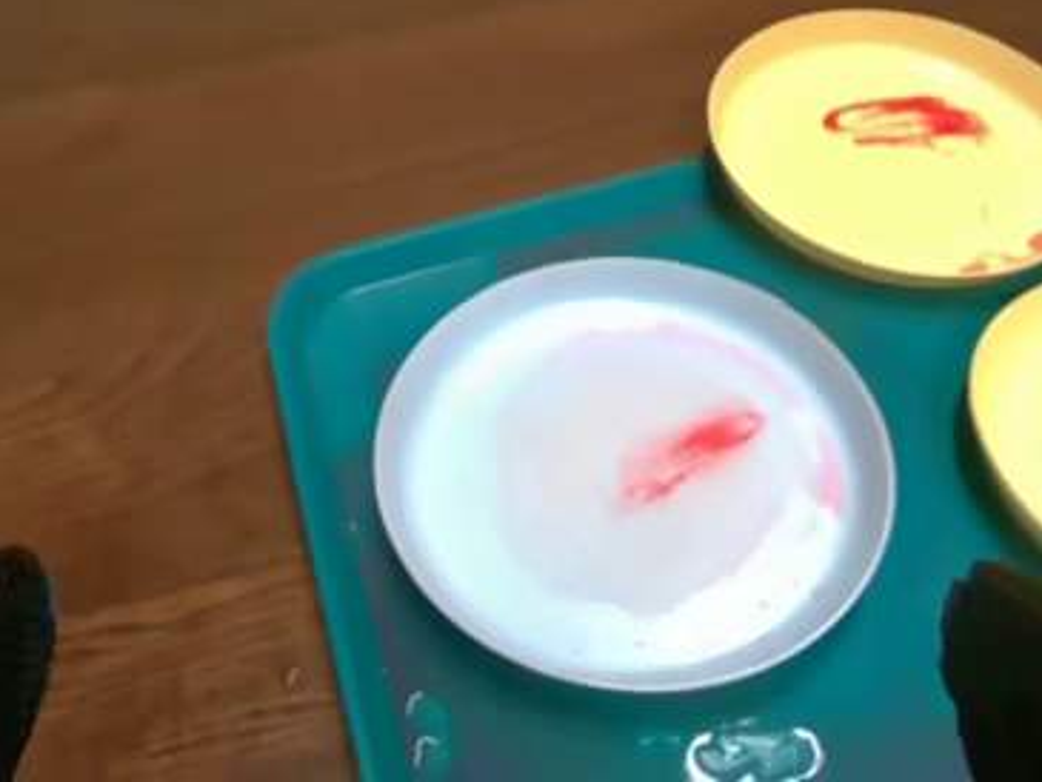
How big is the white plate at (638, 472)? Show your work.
Physical size ~ 18.1 cm
Edge pixels: (378, 475), (892, 475)
Size in the image = 892 - 378 = 514 px
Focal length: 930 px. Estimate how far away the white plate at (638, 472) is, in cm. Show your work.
Distance = focal length * physical size / size in the image = 930 * 18.1 / 514 = 32.7 cm
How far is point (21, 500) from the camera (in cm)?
35.9
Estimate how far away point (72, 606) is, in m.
0.326
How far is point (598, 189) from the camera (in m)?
0.453
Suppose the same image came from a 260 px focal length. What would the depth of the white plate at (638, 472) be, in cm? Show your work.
Distance = focal length * physical size / size in the image = 260 * 18.1 / 514 = 9.2 cm
